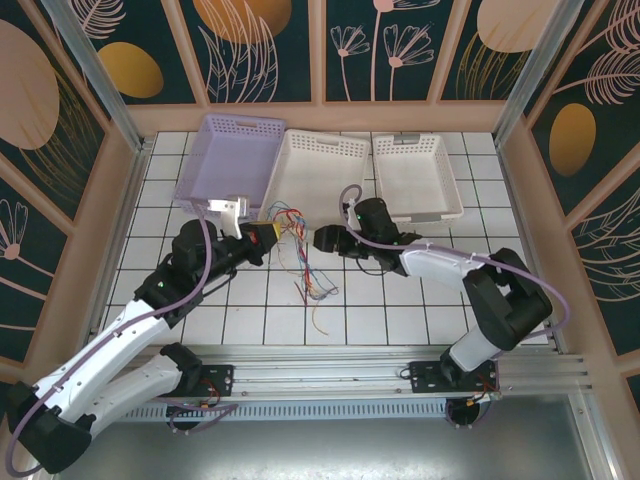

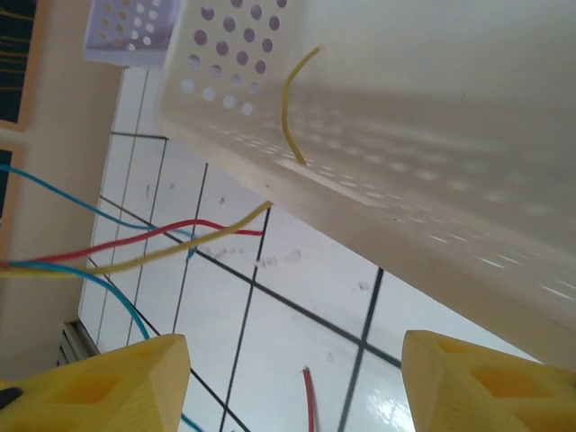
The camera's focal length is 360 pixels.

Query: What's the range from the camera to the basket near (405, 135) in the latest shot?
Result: About 18.6 centimeters.
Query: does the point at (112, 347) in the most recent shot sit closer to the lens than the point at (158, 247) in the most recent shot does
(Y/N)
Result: N.
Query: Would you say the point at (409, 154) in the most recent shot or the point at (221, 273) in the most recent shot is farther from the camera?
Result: The point at (221, 273) in the most recent shot.
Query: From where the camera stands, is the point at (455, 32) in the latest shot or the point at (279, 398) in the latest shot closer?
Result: The point at (455, 32) in the latest shot.
